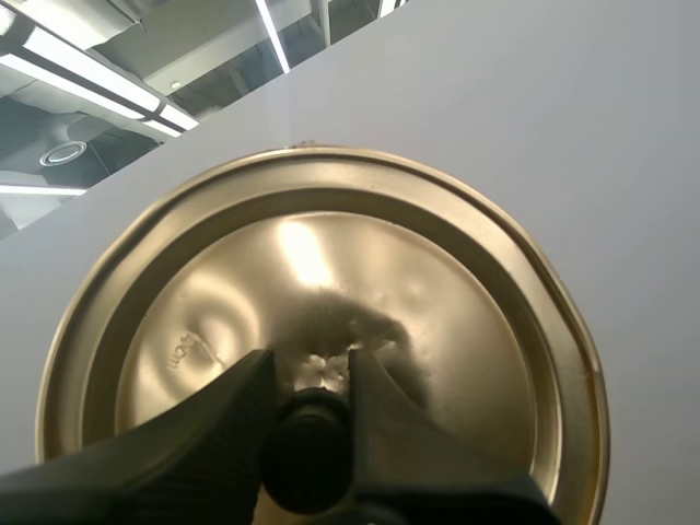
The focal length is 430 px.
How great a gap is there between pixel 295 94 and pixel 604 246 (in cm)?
29.2

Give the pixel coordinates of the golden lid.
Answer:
(438, 305)

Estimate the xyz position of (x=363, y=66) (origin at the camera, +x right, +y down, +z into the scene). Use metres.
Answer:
(0.005, -0.171, 0.371)

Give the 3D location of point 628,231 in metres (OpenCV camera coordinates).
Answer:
(0.224, -0.025, 0.350)

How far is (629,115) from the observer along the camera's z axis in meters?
0.348

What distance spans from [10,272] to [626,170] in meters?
0.526

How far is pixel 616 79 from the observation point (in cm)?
35.2

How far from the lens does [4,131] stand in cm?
76.5

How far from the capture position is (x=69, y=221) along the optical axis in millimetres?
365

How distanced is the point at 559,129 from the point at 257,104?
10.17 inches

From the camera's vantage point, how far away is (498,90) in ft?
1.175

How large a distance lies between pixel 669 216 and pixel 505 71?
182 millimetres

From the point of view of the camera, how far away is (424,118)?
360mm

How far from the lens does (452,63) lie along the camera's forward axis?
0.366 meters

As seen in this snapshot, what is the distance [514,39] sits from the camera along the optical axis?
0.366 metres
